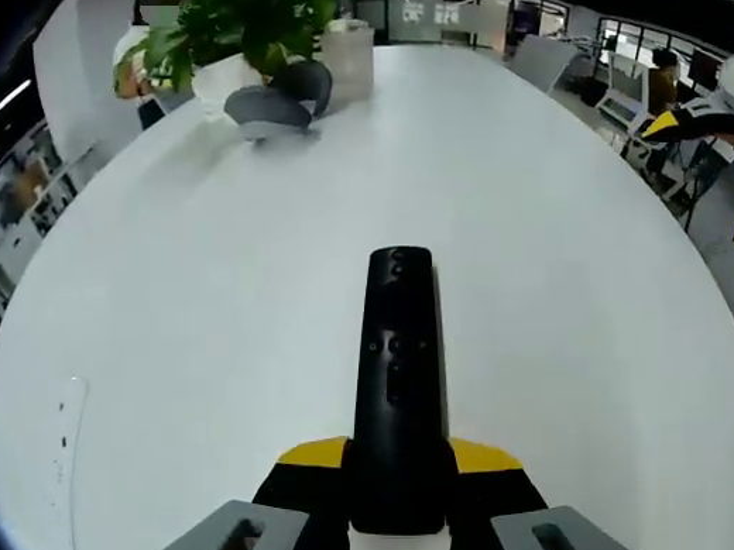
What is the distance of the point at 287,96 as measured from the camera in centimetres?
27.1

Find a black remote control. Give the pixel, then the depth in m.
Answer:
(398, 394), 0.110 m

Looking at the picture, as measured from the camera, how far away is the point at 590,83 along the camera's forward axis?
2451mm

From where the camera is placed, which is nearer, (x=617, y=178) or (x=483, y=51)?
(x=617, y=178)

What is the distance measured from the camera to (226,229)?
9.28 inches

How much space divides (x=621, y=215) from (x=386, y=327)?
0.262 m

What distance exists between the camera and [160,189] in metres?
0.322

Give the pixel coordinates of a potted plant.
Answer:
(239, 16)

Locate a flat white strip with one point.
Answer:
(67,429)

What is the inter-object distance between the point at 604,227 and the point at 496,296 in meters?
0.143

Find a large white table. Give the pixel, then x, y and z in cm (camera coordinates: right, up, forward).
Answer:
(599,281), at (16.1, -0.2, 16.2)

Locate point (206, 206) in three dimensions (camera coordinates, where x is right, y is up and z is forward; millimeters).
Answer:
(-164, 70, 266)

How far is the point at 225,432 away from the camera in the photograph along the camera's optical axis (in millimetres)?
129

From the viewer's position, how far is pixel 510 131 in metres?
0.319

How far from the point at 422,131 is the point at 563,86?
450.6 cm

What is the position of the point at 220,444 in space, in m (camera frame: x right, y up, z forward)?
(-0.080, -0.086, 0.124)

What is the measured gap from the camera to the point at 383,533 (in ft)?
0.252

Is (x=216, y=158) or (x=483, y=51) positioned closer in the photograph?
(x=216, y=158)

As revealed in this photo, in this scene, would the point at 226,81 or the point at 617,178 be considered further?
the point at 226,81

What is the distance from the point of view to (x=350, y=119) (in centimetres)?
36.6

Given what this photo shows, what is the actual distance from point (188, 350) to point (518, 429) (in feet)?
0.639
